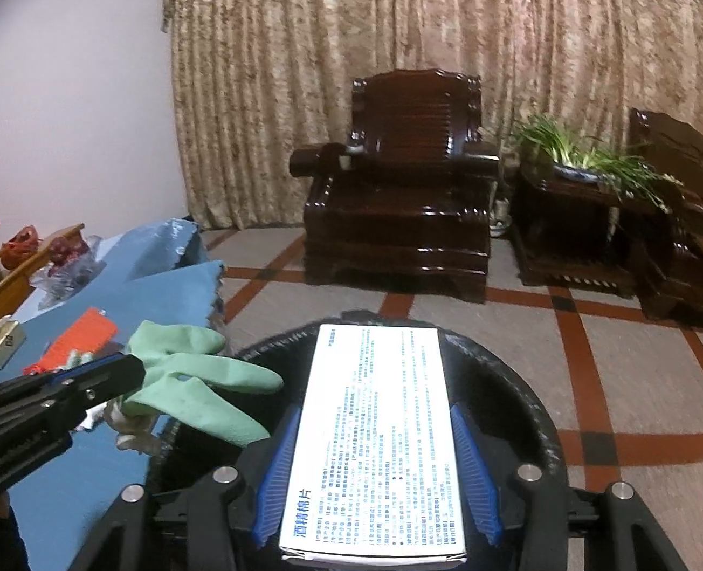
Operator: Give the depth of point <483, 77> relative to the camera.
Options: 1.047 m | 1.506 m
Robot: 1.506 m
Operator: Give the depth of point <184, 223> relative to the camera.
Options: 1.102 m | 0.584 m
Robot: 1.102 m
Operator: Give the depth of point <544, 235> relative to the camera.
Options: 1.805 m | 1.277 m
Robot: 1.277 m
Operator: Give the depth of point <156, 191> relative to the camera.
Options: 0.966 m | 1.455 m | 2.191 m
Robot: 2.191 m
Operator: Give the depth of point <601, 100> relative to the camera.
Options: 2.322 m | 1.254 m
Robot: 1.254 m
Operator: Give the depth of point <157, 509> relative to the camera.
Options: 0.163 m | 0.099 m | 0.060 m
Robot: 0.060 m
